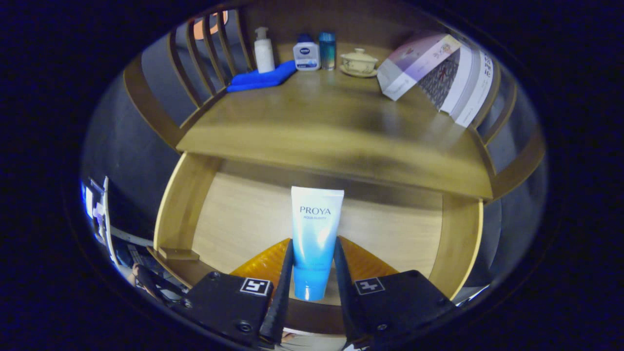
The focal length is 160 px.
the open drawer at (234, 214)-the spot at pixel (308, 156) closer to camera ... The spot at pixel (308, 156).
the spot at pixel (392, 109) z-depth ... 19.7 centimeters.
distance from the spot at pixel (349, 231) to the spot at pixel (361, 93) ... 25.3 centimeters.
range to the spot at pixel (361, 93) ... 22.1 centimeters.
